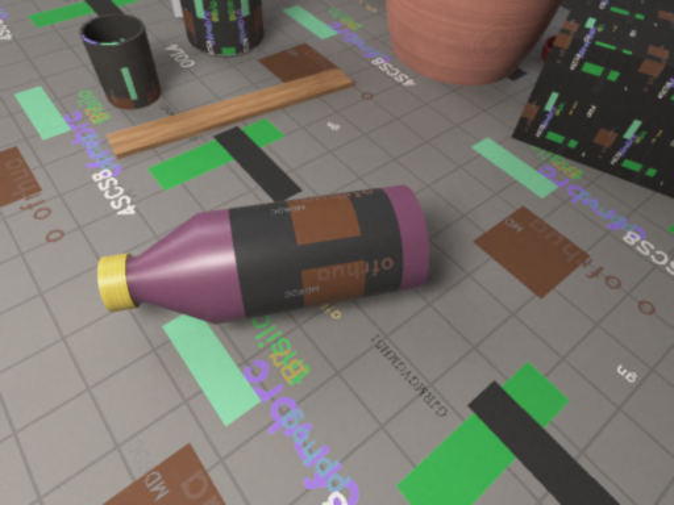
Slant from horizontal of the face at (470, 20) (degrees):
84
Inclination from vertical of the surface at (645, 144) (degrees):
0
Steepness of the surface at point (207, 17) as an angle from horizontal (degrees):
90
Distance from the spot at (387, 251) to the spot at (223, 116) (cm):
21
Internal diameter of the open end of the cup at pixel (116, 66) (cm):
4
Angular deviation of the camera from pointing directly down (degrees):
37
